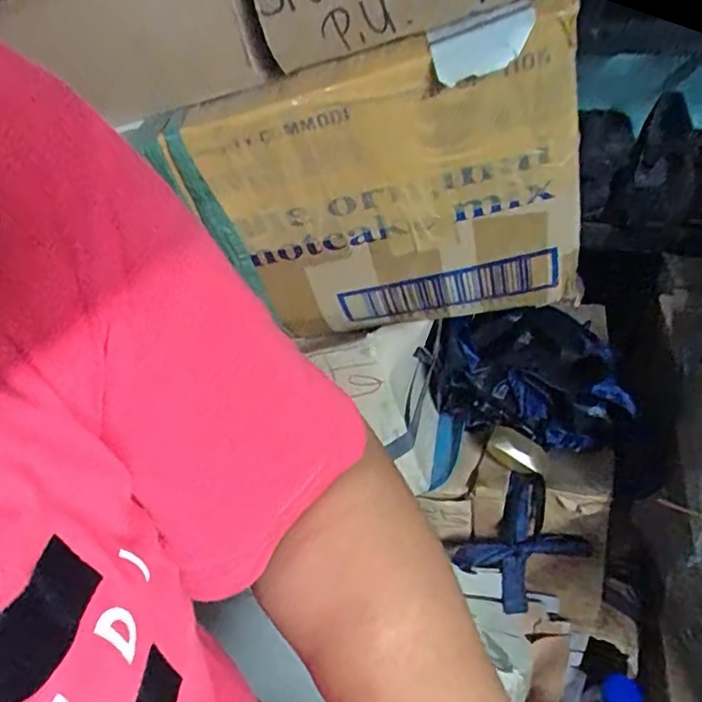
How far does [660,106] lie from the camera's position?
2.577ft

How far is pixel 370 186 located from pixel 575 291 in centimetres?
18.2

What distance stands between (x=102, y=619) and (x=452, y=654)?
0.460 ft

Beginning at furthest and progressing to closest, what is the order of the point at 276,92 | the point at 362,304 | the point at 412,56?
the point at 362,304 → the point at 276,92 → the point at 412,56

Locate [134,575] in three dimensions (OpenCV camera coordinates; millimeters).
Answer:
(-62, 64, 165)

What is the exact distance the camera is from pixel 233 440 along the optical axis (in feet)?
0.731

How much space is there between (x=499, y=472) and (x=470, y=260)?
206mm

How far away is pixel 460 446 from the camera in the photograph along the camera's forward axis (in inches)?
21.68

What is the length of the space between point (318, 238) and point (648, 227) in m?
0.517

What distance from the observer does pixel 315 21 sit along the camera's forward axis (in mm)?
349

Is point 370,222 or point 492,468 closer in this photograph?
point 370,222

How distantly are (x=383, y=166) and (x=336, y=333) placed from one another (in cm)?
15.9

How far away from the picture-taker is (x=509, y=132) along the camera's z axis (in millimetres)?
350

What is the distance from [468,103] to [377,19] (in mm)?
73

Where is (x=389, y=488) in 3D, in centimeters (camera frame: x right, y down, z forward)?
(1.8, 6.6, 28.1)

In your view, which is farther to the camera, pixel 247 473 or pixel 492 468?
pixel 492 468

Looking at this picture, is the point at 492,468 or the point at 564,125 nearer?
the point at 564,125

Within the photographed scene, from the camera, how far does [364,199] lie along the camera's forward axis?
393mm

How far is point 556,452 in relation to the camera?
1.759ft

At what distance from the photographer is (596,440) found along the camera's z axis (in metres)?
0.521

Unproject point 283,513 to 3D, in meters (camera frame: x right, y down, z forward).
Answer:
(-0.029, 0.070, 0.249)

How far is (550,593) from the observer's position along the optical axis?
54.0 centimetres

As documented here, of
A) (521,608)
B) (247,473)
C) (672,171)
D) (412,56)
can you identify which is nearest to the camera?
(247,473)
